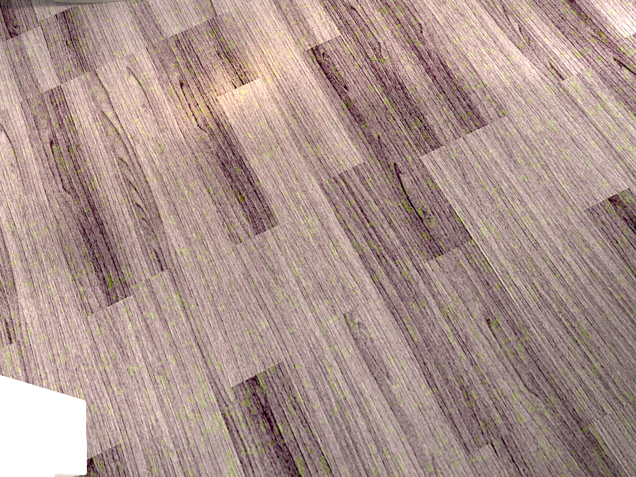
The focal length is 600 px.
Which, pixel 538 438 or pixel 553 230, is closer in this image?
pixel 538 438

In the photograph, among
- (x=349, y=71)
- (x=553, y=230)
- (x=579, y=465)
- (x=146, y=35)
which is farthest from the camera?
(x=146, y=35)

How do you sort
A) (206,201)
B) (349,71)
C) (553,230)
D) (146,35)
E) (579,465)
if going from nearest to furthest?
(579,465) → (553,230) → (206,201) → (349,71) → (146,35)

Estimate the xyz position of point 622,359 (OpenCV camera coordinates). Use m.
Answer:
(0.60, 0.24, 1.18)

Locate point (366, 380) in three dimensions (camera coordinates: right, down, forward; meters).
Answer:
(0.10, 0.29, 1.22)

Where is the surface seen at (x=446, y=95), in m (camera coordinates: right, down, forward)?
(0.32, -0.35, 1.46)

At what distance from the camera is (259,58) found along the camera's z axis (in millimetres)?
1572

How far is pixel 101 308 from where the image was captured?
53.2 inches

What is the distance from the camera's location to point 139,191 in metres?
1.46

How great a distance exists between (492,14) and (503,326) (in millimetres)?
826

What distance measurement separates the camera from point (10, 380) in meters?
1.00

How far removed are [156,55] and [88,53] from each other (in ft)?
0.65

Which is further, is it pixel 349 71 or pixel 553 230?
pixel 349 71

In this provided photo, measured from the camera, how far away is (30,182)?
1.50 m

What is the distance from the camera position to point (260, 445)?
1.20 meters

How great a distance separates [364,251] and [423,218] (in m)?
0.15

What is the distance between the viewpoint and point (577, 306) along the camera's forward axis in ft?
4.04

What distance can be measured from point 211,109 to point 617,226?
993mm

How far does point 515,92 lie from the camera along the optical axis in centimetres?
144

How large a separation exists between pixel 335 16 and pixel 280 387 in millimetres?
977

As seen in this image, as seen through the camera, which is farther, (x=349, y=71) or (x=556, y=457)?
(x=349, y=71)

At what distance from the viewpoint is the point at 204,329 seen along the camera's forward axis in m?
1.31

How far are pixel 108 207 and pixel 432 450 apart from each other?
91 cm
